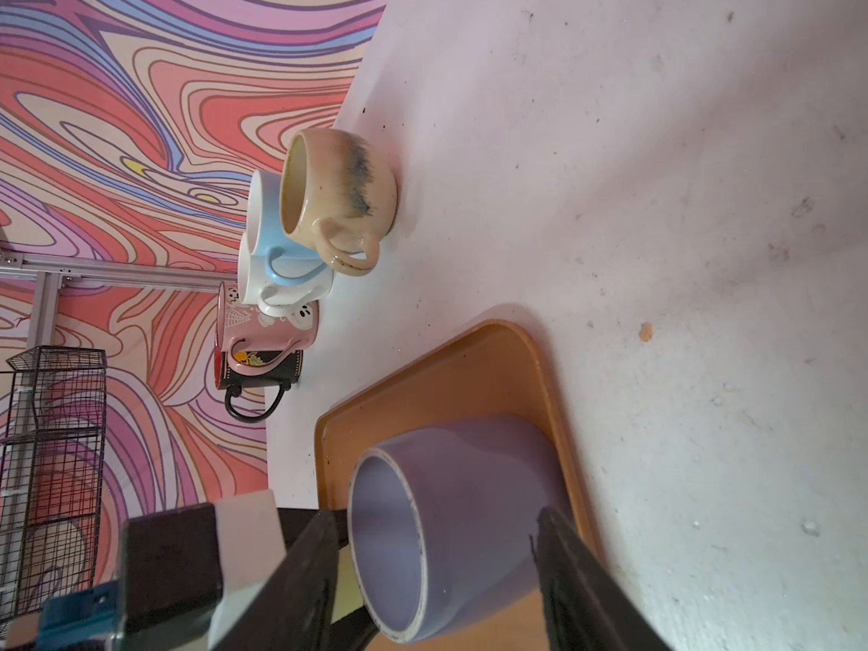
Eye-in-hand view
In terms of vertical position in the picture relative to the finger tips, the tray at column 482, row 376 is further up.
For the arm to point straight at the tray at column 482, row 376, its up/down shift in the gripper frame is 2.2 inches down.
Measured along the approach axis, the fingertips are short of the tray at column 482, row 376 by 5.6 inches.
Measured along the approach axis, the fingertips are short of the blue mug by 12.1 inches.
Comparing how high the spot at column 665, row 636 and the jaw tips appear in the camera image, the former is lower.
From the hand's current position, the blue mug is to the left.
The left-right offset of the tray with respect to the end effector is 1.2 inches right.
